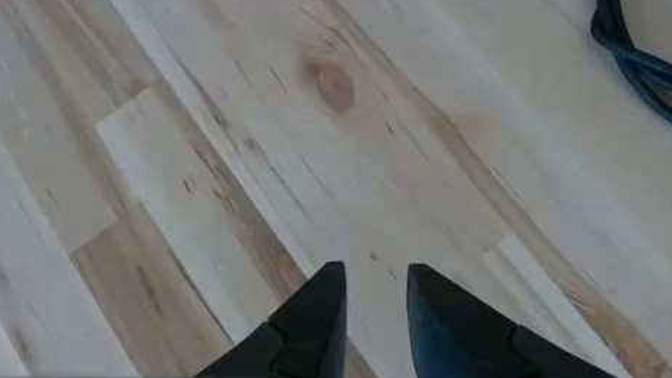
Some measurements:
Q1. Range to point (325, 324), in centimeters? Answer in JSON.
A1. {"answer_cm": 7}

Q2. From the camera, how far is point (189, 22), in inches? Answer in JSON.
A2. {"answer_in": 10}

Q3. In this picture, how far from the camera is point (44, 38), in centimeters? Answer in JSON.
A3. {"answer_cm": 26}

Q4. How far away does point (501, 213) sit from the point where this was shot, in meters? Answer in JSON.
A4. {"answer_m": 0.22}

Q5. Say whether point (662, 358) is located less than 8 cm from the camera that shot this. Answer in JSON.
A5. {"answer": false}

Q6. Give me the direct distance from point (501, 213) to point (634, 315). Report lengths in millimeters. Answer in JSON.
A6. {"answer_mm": 71}

